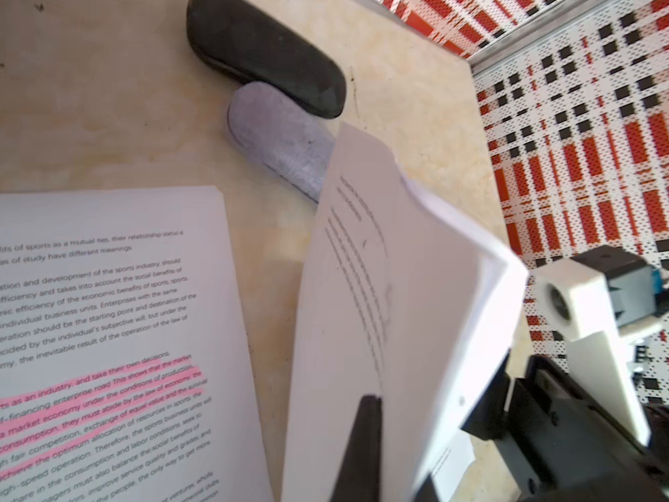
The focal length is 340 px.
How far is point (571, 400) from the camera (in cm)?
19.9
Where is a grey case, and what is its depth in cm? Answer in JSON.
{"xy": [279, 146], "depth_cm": 28.8}
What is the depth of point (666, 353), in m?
0.583
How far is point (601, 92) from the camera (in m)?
0.630
